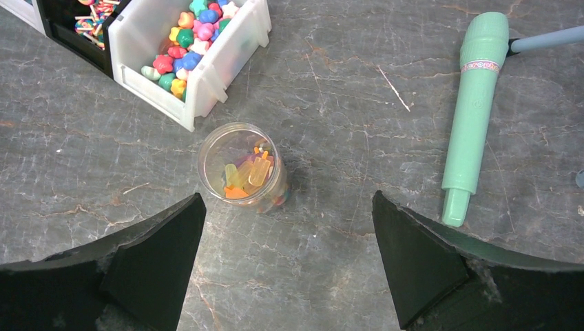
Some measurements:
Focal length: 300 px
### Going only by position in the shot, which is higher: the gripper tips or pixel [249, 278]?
The gripper tips

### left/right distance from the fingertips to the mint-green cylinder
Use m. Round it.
right 0.21

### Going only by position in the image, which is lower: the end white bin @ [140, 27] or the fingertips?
The fingertips

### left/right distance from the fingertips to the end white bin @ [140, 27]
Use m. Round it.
left 0.17

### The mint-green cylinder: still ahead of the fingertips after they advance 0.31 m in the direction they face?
Nope

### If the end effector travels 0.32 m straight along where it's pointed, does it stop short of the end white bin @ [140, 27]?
Nope

